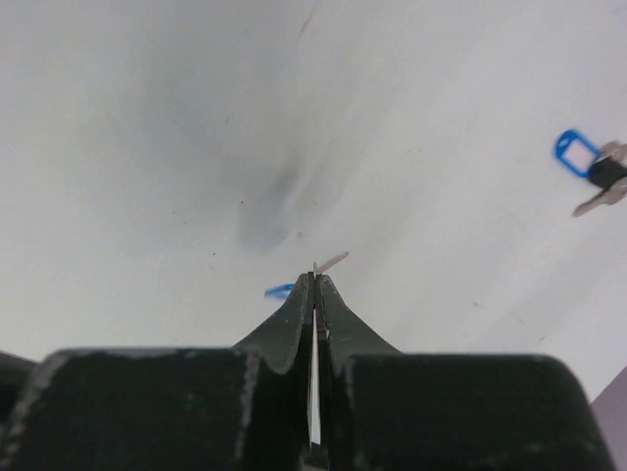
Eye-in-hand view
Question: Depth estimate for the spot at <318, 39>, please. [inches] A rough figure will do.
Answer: 7 inches

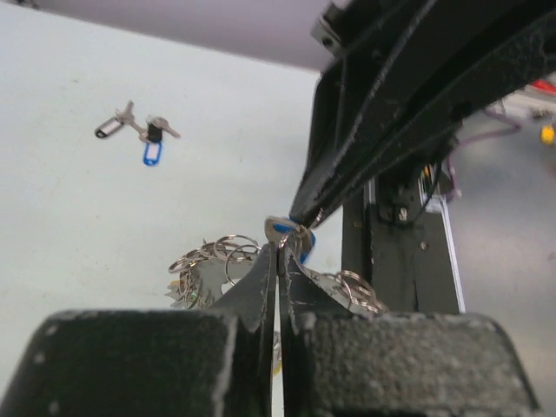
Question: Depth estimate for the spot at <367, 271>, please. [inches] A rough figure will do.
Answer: 18 inches

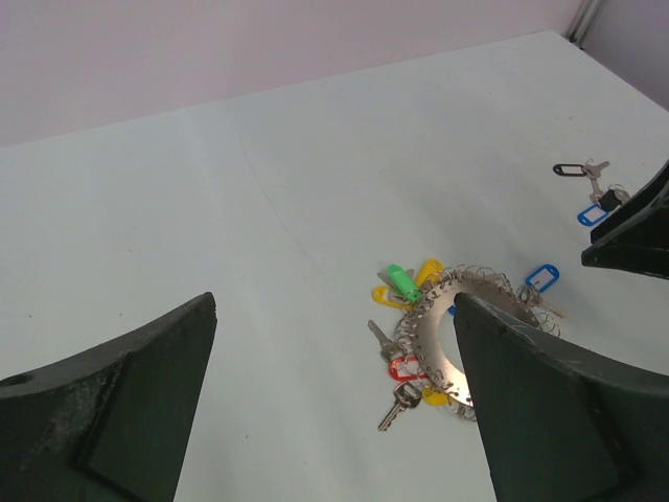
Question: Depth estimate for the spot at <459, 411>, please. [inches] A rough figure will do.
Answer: 15 inches

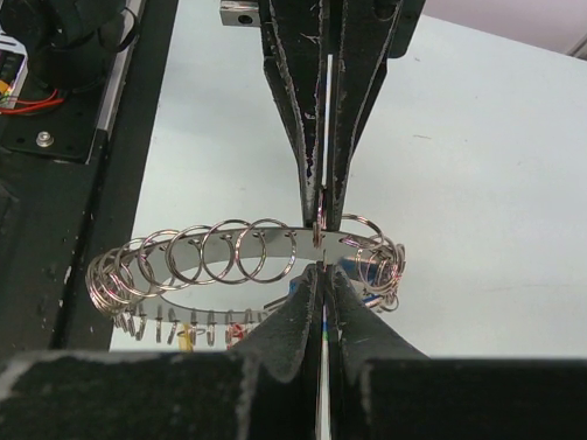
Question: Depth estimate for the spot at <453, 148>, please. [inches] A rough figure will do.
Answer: 23 inches

